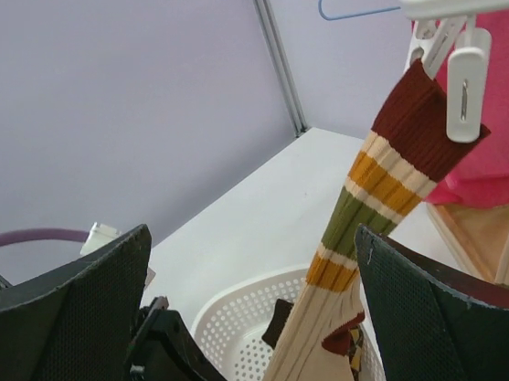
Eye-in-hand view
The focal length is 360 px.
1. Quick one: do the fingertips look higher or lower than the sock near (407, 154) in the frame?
Lower
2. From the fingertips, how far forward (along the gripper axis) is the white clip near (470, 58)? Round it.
7cm
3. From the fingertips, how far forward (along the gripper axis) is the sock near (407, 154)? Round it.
6cm
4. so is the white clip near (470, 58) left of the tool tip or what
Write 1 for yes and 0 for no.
0
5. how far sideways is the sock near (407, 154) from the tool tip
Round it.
Right 9cm
